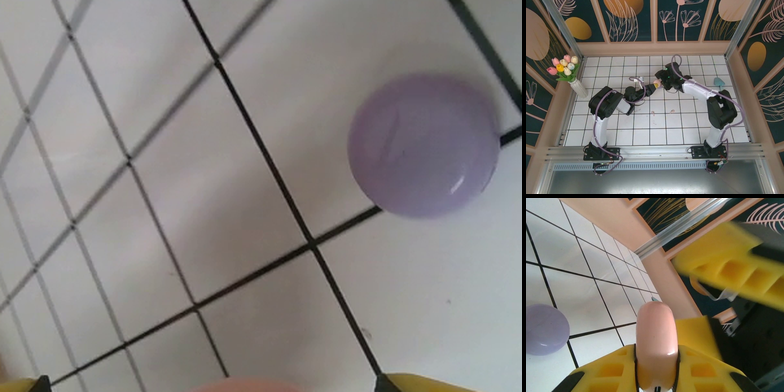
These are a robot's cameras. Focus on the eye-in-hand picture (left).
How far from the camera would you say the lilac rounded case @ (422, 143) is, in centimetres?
17.2 centimetres
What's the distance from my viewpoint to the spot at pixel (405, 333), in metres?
0.211 metres
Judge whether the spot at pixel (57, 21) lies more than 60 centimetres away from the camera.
nope
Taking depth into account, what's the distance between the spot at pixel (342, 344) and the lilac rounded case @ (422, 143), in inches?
4.1 inches
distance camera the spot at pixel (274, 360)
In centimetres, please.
26.4 centimetres
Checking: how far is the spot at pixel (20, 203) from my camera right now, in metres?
0.442 metres
